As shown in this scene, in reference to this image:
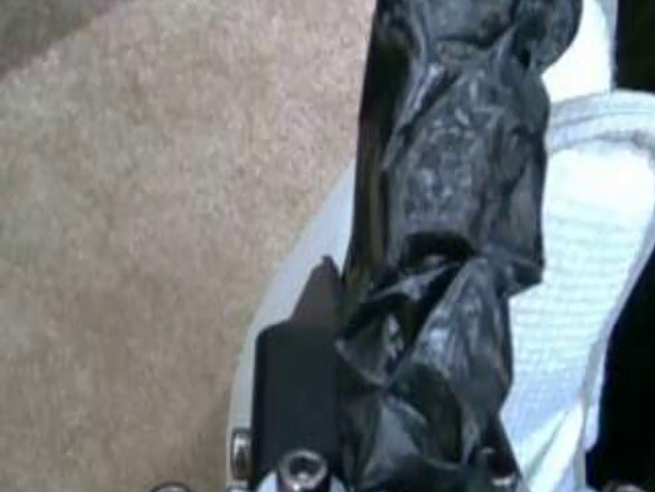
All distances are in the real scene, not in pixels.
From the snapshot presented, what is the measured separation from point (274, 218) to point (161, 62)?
5.10 inches

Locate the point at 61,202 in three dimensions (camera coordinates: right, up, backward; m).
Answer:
(-0.179, 0.022, -0.438)

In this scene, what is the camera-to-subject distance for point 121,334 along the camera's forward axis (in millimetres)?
416

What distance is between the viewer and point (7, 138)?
44.1 centimetres

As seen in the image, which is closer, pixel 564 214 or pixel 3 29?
pixel 564 214

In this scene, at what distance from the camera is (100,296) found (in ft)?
1.382

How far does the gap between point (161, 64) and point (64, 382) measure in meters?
0.212

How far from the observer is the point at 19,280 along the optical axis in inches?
15.95

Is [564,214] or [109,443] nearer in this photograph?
[564,214]

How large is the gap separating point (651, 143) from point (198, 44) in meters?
0.451

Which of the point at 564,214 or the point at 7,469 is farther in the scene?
the point at 7,469

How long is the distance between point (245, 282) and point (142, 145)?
0.108 m

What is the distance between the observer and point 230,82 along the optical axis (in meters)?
0.537

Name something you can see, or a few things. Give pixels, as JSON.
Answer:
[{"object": "black liner", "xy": [455, 94]}]

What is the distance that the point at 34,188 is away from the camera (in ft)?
1.424

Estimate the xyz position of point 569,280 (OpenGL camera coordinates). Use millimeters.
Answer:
(51, -6, -143)

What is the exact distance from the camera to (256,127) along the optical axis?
1.732 ft

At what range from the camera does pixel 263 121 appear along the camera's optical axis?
1.747 feet
